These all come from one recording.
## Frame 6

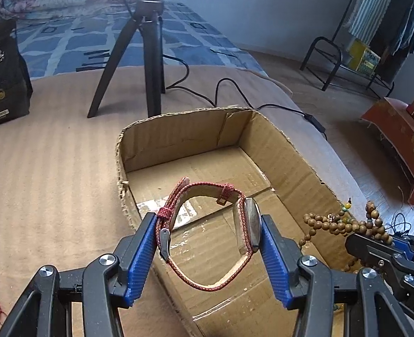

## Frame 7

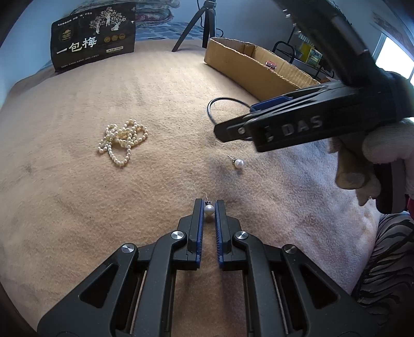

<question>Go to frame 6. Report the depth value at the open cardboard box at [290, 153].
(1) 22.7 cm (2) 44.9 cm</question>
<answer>1</answer>
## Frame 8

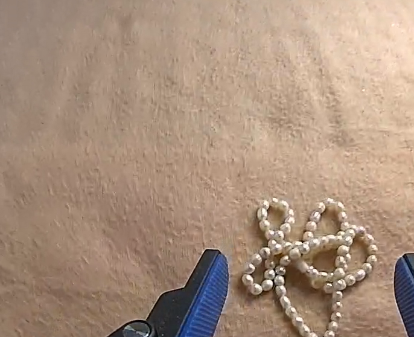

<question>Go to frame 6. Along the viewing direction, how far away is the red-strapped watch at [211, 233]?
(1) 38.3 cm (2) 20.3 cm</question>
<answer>2</answer>
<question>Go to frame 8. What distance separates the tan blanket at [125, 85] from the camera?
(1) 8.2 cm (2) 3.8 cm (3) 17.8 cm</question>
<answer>3</answer>
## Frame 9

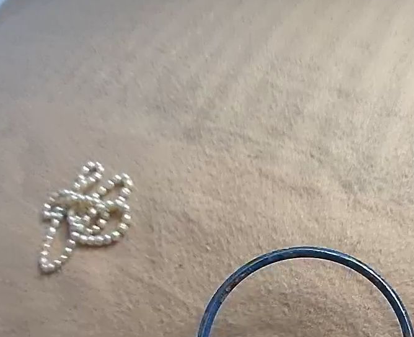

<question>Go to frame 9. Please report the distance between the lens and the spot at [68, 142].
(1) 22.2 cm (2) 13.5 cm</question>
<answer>1</answer>
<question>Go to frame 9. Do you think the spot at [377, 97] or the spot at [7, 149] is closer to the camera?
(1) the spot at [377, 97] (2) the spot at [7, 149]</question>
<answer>1</answer>
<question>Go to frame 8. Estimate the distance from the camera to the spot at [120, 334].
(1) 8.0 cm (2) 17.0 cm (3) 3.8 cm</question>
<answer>1</answer>
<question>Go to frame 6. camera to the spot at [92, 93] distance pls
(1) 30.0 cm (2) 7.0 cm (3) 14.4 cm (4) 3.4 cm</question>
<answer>1</answer>
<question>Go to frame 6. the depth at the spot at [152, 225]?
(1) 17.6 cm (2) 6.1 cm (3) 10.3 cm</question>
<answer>3</answer>
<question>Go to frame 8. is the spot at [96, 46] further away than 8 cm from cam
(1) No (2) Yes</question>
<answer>2</answer>
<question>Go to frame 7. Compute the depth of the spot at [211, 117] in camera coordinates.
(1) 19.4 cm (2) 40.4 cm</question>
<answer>1</answer>
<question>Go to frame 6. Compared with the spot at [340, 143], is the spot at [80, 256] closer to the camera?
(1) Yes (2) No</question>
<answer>1</answer>
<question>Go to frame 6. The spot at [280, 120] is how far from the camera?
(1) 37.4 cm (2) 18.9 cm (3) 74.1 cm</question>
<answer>1</answer>
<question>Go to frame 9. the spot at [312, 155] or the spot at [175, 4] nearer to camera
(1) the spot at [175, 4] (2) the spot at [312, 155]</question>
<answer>2</answer>
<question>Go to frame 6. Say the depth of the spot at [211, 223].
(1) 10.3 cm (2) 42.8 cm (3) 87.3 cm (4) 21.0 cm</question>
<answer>4</answer>
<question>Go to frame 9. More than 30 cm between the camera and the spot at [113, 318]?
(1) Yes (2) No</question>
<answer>2</answer>
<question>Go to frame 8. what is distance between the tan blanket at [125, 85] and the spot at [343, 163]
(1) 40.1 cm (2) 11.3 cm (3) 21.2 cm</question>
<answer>2</answer>
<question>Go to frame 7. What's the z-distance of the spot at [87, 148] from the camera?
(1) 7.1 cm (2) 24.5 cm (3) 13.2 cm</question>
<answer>3</answer>
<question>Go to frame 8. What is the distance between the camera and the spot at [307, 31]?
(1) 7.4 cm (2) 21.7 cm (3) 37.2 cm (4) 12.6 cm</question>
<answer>2</answer>
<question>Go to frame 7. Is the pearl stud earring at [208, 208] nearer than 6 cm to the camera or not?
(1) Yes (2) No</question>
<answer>2</answer>
